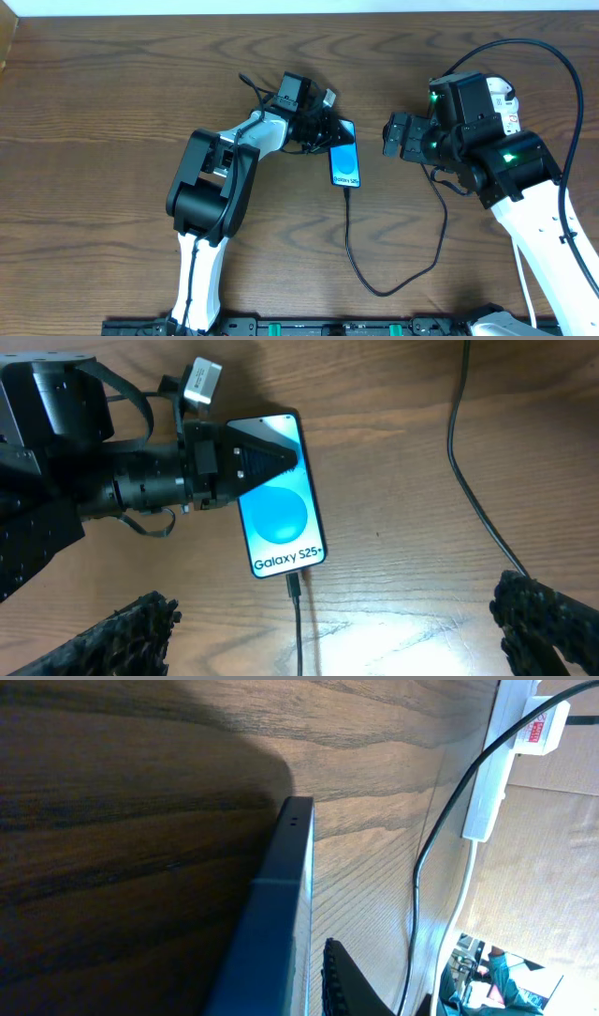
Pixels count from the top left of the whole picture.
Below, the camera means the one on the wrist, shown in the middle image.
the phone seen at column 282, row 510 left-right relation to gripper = left
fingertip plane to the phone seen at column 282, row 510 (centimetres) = 22.5
